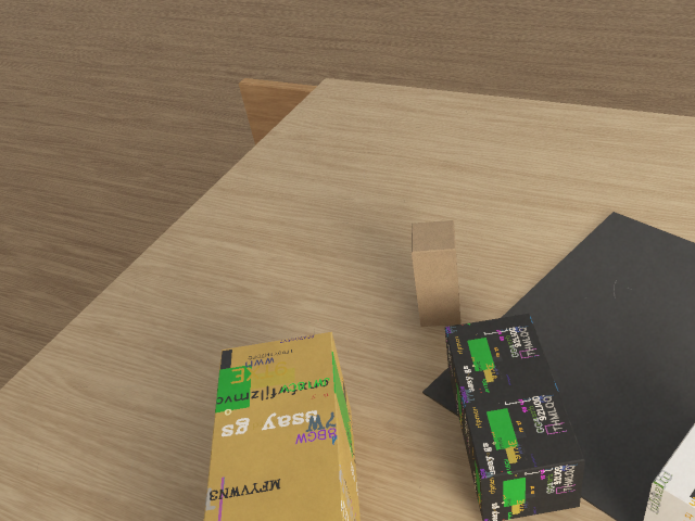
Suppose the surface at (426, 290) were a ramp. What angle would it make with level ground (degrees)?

Around 90 degrees.

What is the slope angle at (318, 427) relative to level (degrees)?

Around 0 degrees.

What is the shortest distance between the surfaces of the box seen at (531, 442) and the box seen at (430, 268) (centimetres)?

Around 5 centimeters.

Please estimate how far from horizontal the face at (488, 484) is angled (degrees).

Around 90 degrees.

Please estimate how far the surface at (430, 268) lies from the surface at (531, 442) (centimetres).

Around 16 centimeters.

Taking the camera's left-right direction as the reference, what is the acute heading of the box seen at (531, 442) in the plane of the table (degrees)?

Around 86 degrees.

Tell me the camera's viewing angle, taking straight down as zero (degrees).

Around 51 degrees.

